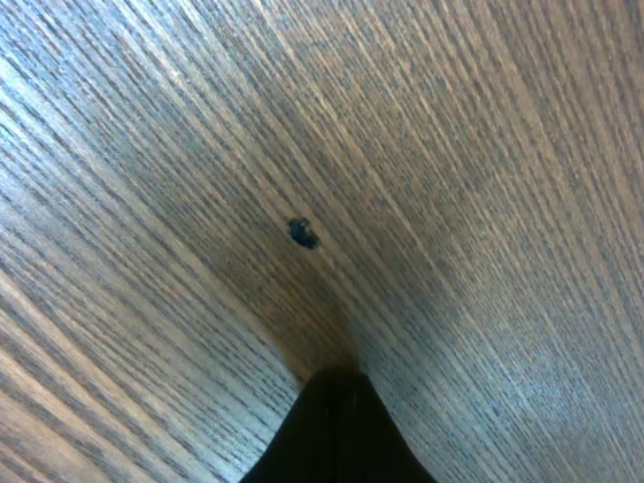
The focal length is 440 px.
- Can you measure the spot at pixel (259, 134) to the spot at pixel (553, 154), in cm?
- roughly 5.7 cm
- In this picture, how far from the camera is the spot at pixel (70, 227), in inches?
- The spot at pixel (70, 227) sits about 3.0 in away.
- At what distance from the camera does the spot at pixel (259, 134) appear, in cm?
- About 7.6 cm.
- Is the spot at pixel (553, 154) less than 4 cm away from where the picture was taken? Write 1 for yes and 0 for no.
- 0
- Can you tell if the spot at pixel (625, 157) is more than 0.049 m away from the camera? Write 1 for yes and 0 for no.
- 1
